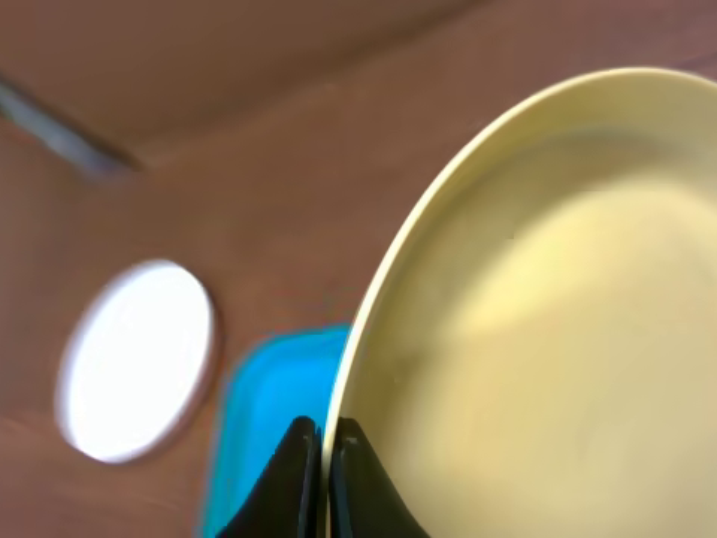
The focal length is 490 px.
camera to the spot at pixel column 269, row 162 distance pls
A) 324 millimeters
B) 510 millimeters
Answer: B)
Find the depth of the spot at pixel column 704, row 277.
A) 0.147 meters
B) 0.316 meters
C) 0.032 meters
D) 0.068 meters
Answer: A)
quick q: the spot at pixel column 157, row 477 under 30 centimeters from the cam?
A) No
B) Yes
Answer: A)
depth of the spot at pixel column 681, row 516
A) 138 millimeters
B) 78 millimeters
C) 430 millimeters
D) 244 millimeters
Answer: A)
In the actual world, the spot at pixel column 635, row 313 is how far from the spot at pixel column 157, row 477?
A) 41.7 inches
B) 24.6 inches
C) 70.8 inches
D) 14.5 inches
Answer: D)
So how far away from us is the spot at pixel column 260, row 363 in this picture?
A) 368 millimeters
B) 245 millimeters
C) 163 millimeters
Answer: A)
